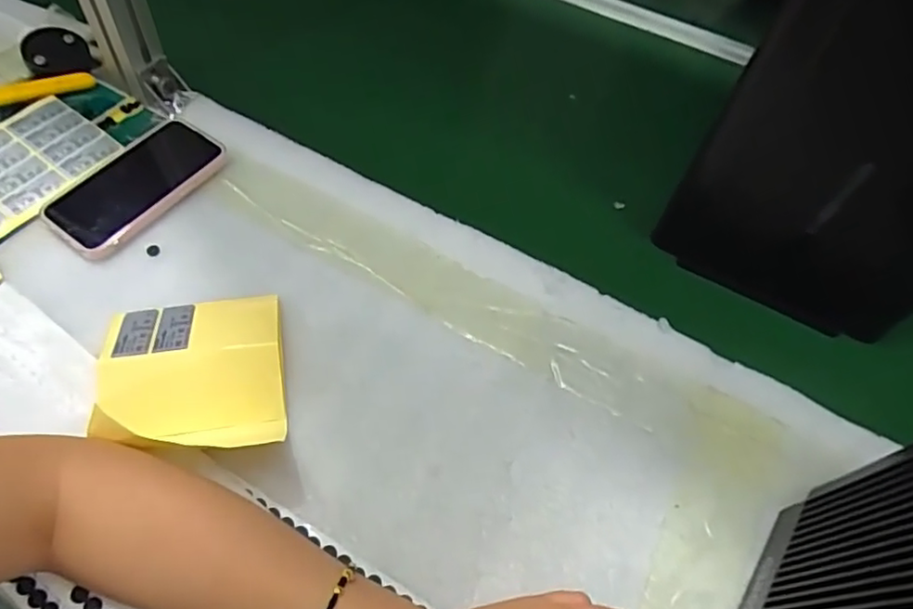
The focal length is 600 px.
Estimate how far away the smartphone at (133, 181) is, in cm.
51.8
